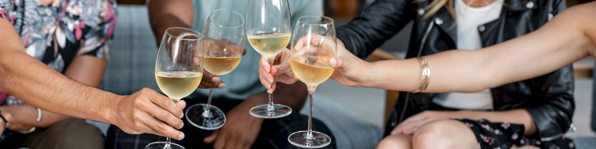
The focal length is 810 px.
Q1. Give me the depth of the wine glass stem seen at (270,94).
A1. Roughly 1.41 m.

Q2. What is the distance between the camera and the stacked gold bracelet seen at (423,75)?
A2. Roughly 1.48 m.

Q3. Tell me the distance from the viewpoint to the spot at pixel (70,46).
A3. Roughly 1.68 m.

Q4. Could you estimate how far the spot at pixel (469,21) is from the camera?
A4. Roughly 1.79 m.

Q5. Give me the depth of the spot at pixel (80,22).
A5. Roughly 1.69 m.

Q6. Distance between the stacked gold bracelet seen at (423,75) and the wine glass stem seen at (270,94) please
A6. Roughly 0.29 m.

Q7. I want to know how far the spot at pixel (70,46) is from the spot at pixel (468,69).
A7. Roughly 0.81 m.

